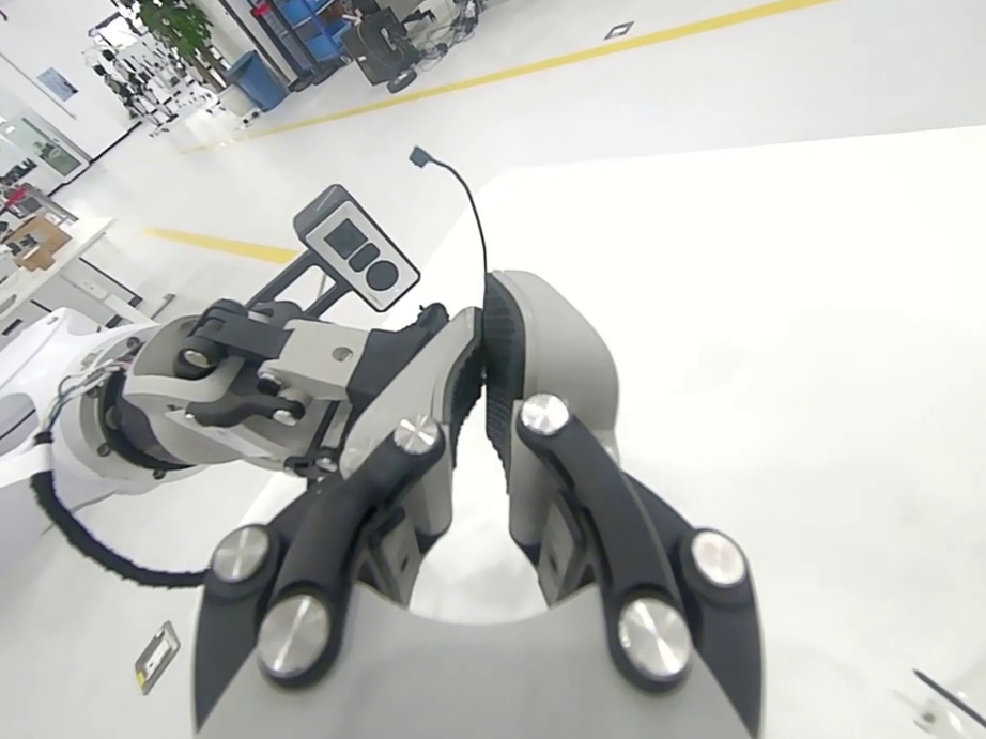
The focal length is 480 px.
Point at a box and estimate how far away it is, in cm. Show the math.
Position in the image: (35, 243)
Edge pixels: (16, 263), (56, 223)
Size in pixels = √((56 − 16)² + (263 − 223)²) = 57 px
Physical size ≈ 24.1 cm
Distance from the camera = focal length × physical size / size in pixels = 480 × 24.1 / 57 = 202.9 cm
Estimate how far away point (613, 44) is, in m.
2.36
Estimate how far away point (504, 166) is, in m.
2.12
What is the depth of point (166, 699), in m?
1.25
